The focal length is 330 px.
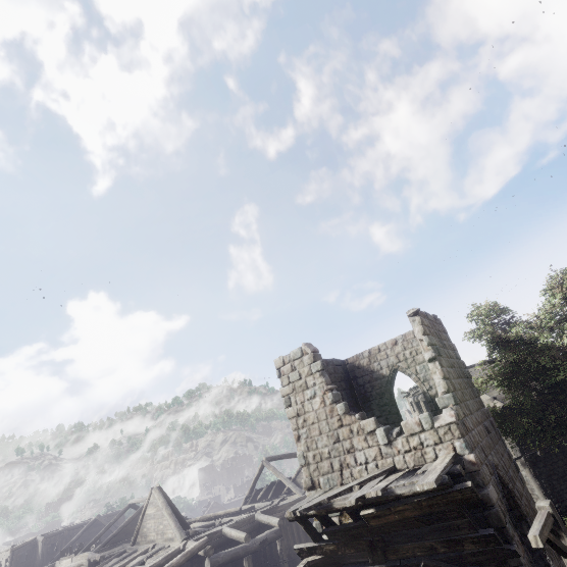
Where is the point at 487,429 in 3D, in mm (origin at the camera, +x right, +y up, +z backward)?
(7693, -5530, -12053)

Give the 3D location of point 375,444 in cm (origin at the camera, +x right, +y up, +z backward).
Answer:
(312, -538, -1095)

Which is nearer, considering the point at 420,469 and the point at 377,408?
the point at 420,469

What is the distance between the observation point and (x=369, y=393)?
17049 millimetres

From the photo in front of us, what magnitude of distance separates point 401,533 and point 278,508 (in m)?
16.9

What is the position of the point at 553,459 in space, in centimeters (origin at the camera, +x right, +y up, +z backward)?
(1630, -1068, -1926)

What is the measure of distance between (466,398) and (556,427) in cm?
638

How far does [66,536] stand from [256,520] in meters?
35.7

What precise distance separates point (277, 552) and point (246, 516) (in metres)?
2.86

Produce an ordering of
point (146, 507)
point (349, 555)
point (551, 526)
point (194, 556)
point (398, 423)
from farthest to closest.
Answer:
1. point (146, 507)
2. point (194, 556)
3. point (398, 423)
4. point (349, 555)
5. point (551, 526)

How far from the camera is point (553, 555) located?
10755 mm

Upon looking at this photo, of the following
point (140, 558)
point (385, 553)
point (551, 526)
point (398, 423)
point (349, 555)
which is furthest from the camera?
point (140, 558)

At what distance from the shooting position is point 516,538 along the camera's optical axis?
870 cm

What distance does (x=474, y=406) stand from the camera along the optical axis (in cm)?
1248

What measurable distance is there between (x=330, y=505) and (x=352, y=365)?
9024 millimetres

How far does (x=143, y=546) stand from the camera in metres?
22.7

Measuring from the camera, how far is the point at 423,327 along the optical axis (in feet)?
39.5

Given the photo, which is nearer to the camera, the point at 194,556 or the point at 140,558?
the point at 194,556

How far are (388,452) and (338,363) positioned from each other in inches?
274

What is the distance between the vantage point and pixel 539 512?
22.7 ft

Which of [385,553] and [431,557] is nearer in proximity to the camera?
[431,557]

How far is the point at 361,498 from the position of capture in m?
8.63

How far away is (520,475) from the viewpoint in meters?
12.5
